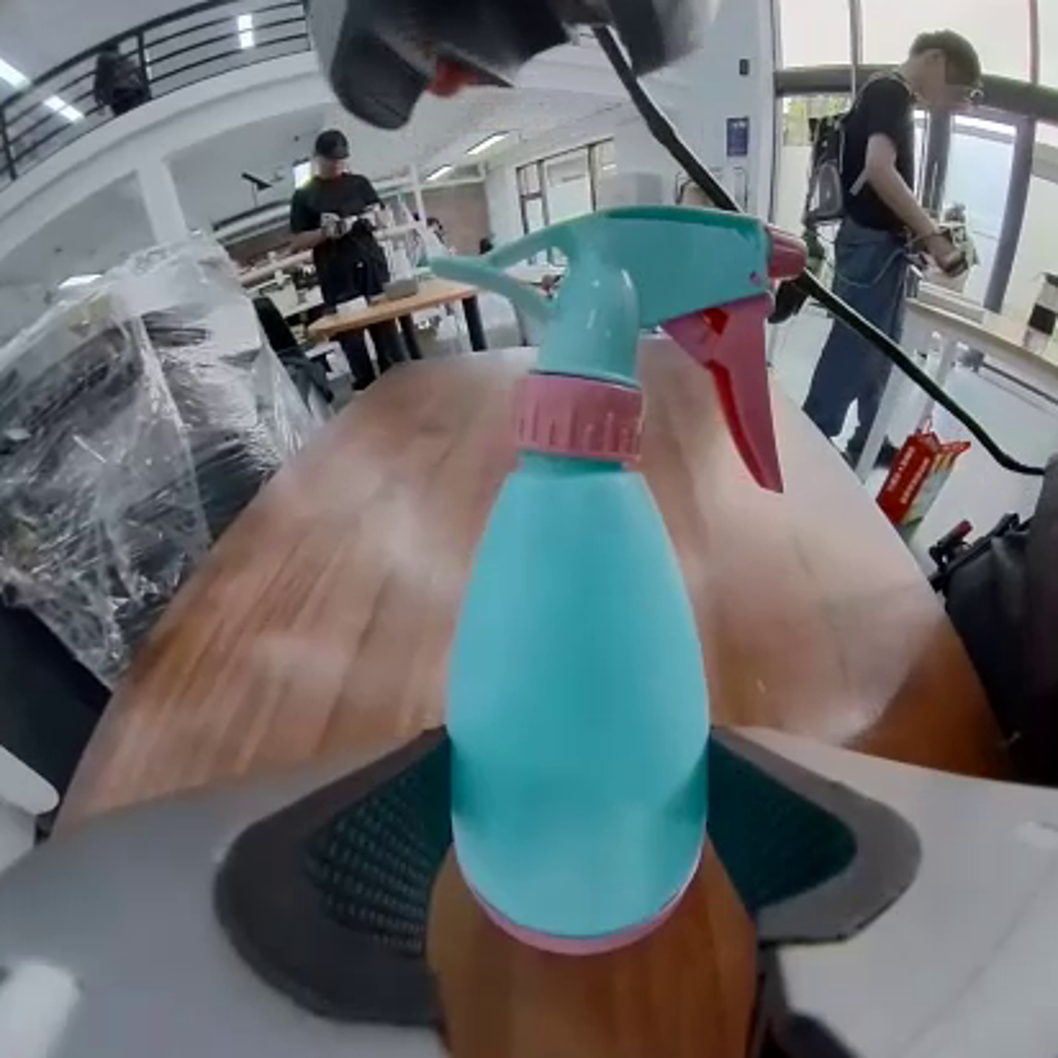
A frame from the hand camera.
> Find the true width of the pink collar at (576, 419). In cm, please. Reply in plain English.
Side to side, the width of the pink collar at (576, 419) is about 1.5 centimeters.
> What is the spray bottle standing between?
the two dark gripper fingers
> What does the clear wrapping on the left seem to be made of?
It seems to be made of thin plastic film.
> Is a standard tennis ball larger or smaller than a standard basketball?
A tennis ball is smaller than a basketball.
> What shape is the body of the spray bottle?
rounded, narrowing toward the neck
